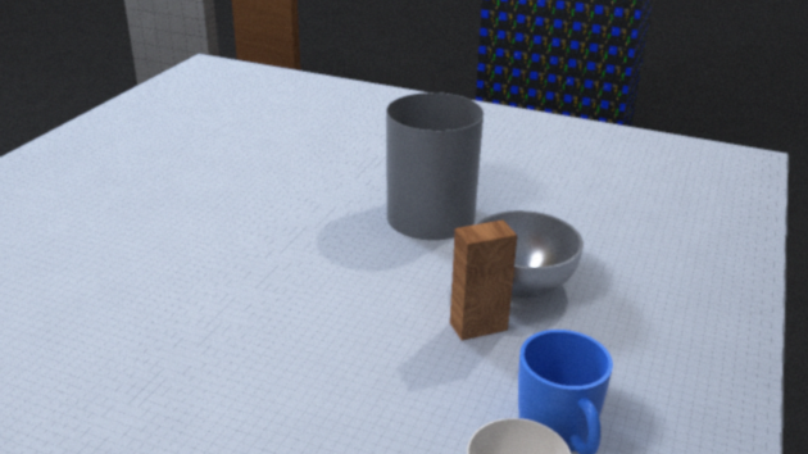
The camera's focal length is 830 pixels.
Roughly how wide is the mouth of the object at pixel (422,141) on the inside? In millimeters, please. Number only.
114

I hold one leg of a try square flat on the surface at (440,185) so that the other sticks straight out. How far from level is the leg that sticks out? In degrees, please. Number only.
1

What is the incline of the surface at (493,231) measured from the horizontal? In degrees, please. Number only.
1

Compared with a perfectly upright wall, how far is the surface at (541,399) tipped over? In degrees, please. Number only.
3

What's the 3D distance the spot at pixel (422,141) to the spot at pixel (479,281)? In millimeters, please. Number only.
207

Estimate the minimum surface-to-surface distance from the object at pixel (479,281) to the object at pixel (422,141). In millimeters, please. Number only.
155

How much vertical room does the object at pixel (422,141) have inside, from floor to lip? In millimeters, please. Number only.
143

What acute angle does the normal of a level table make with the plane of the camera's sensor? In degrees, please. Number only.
31

